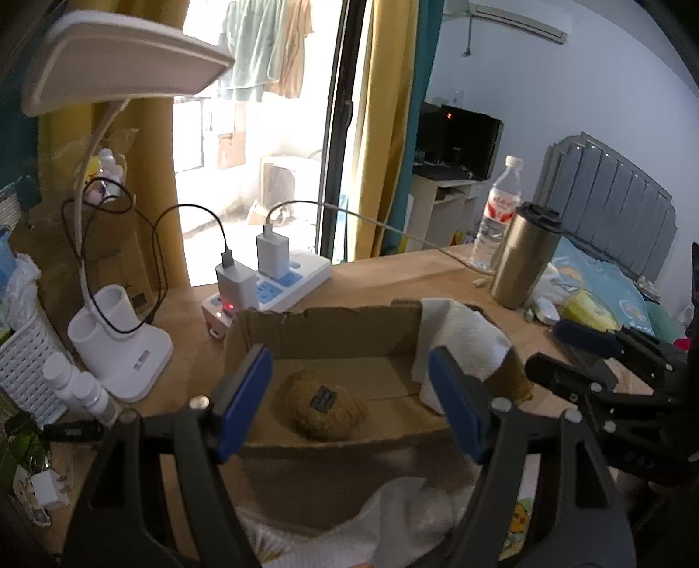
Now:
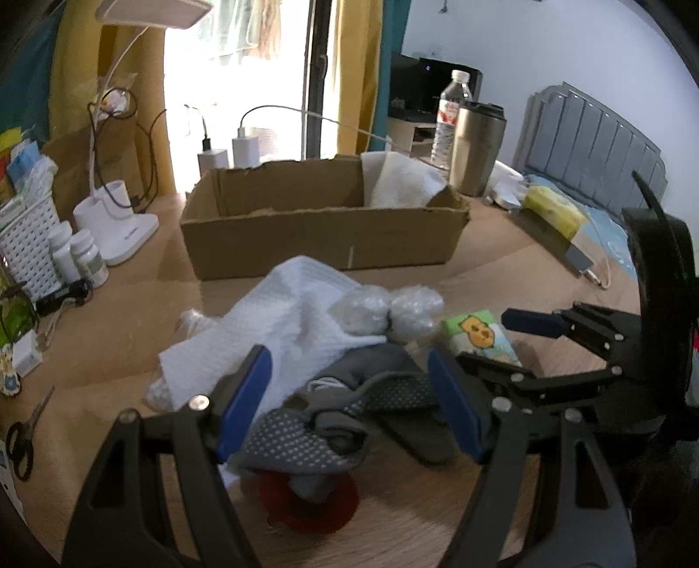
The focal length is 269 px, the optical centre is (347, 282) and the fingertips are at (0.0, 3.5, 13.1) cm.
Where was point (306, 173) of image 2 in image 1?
[354, 322]
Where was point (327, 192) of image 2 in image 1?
[376, 339]
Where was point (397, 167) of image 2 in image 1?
[462, 326]
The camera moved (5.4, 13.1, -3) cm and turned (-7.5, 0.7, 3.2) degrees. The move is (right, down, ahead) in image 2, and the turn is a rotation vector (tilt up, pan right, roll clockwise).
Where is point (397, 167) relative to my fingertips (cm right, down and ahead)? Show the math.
Same point in image 1: (462, 326)
Lens distortion: too large to triangulate
Depth ≈ 27.2 cm
Right of the camera ≈ 5.5 cm
Down from the camera ≈ -12.6 cm
Offset = (right, down, depth) - fingertips = (5.5, -12.6, 27.2) - (0.0, 3.5, 13.1) = (5.5, -16.1, 14.1) cm
Between the fingers? no
